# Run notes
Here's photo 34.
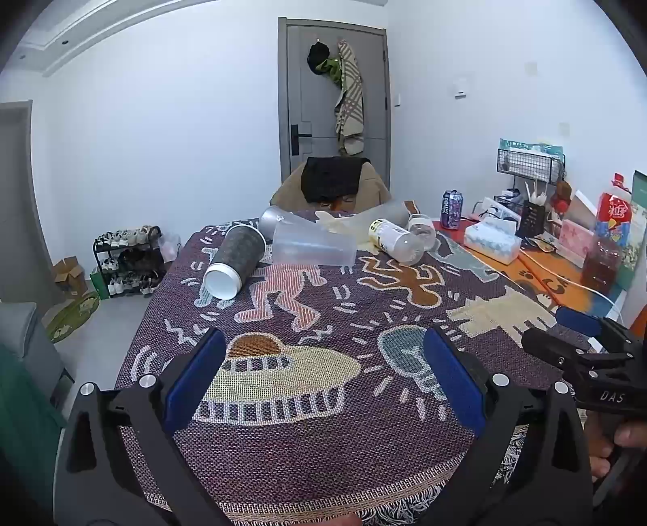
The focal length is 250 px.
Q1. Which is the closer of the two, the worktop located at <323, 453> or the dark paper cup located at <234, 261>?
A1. Measured from the camera, the closer of the worktop located at <323, 453> and the dark paper cup located at <234, 261> is the worktop.

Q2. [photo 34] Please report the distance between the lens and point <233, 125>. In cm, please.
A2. Point <233, 125> has a depth from the camera of 152.1 centimetres.

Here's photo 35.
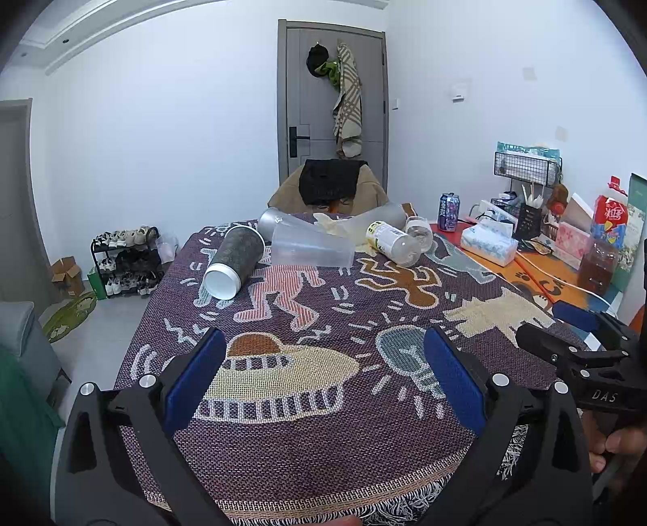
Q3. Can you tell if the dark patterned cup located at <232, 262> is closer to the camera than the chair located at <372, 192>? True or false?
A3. true

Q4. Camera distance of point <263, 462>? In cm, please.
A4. The image puts point <263, 462> at a depth of 16.0 centimetres.

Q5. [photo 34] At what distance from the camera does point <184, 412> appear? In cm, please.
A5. The distance from the camera to point <184, 412> is 6.6 centimetres.

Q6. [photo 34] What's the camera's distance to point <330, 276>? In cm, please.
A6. Point <330, 276> appears at a camera distance of 45.2 centimetres.

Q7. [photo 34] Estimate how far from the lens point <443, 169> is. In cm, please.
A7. Point <443, 169> appears at a camera distance of 131.3 centimetres.

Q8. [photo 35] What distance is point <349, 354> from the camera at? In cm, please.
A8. Seen from the camera, point <349, 354> lies at a depth of 28.6 centimetres.

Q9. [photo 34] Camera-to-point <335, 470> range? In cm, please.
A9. Seen from the camera, point <335, 470> lies at a depth of 15.5 centimetres.

